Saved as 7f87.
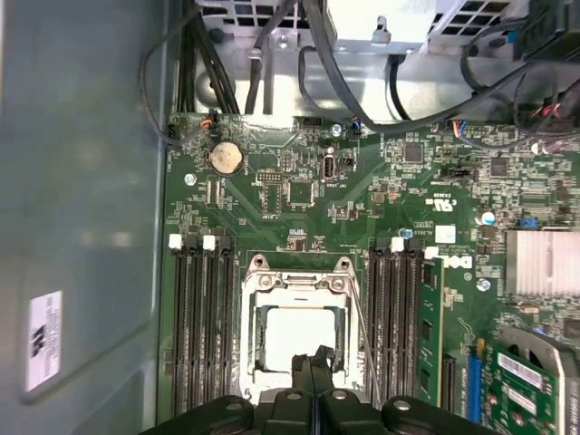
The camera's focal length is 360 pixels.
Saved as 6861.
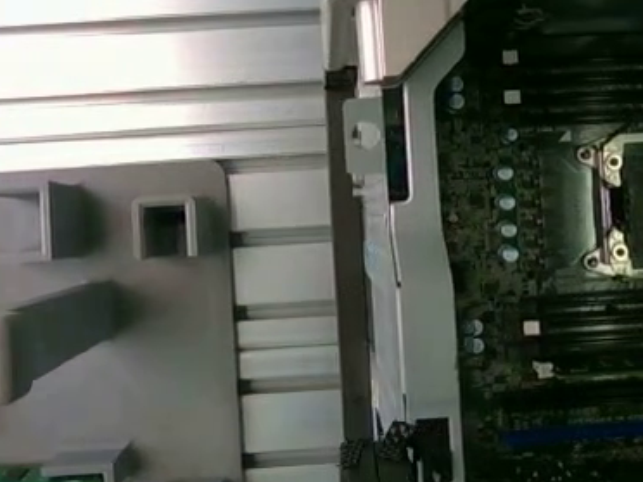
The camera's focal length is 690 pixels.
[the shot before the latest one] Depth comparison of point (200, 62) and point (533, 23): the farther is point (200, 62).
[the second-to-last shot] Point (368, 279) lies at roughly 23.5 cm from the camera.
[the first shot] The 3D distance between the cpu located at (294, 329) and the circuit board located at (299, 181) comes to 9.5 cm.
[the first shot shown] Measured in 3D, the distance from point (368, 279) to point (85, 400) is 16.6 cm.
